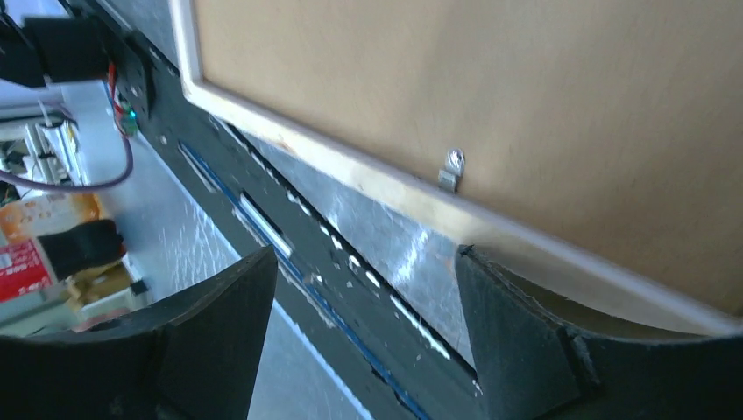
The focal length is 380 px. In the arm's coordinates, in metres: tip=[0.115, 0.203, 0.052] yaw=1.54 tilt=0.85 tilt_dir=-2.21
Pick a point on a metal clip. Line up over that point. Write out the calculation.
Metal clip: pixel (449, 174)
Spot straight below the gripper: (427, 219)
Offset right in the image ≈ 0.007 m
Offset up in the image ≈ 0.023 m
Image right, in the arm's axes = (cos(yaw), sin(yaw)) = (cos(1.54), sin(1.54)) = (0.031, 1.000)
Image up, in the arm's axes = (-sin(yaw), cos(yaw)) = (-1.000, 0.031)
Move = offset right × image right + offset up × image up = 0.007 × (0.031, 1.000) + 0.023 × (-1.000, 0.031) = (-0.023, 0.008) m
New position = tip + move = (0.115, 0.203) + (-0.023, 0.008) = (0.092, 0.211) m
Distance to move = √((-0.023)² + 0.008²) = 0.024 m
Lined up already (within 0.02 m)? 0.024 ≥ 0.02, so no
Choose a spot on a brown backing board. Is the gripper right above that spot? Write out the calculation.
Brown backing board: pixel (581, 92)
Spot straight below the gripper: (427, 219)
Offset right in the image ≈ 0.052 m
Offset up in the image ≈ 0.062 m
Image right, in the arm's axes = (cos(yaw), sin(yaw)) = (cos(1.54), sin(1.54)) = (0.031, 1.000)
Image up, in the arm's axes = (-sin(yaw), cos(yaw)) = (-1.000, 0.031)
Move = offset right × image right + offset up × image up = 0.052 × (0.031, 1.000) + 0.062 × (-1.000, 0.031) = (-0.060, 0.054) m
New position = tip + move = (0.115, 0.203) + (-0.060, 0.054) = (0.055, 0.257) m
Distance to move = √((-0.060)² + 0.054²) = 0.081 m
Lined up (within 0.02 m)? 0.081 ≥ 0.02, so no
